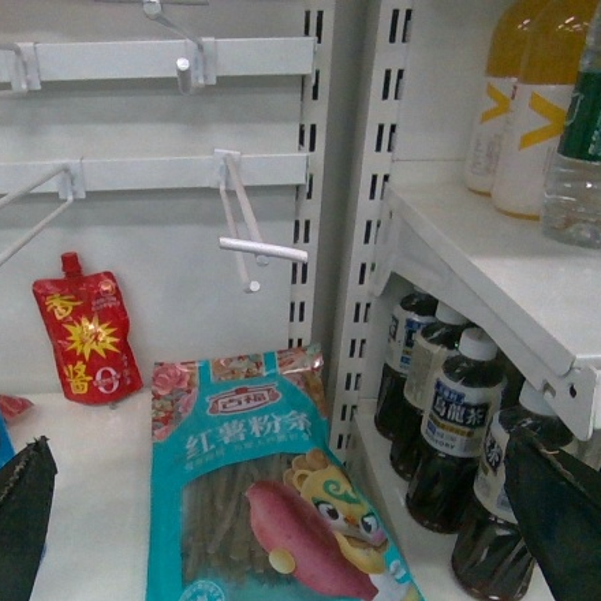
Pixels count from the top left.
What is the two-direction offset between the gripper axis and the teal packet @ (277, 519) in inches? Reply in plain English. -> It needs 1.3 in right and 10.5 in down.
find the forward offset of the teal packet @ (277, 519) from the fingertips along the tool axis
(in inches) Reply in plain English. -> About 8.7 in, forward only.
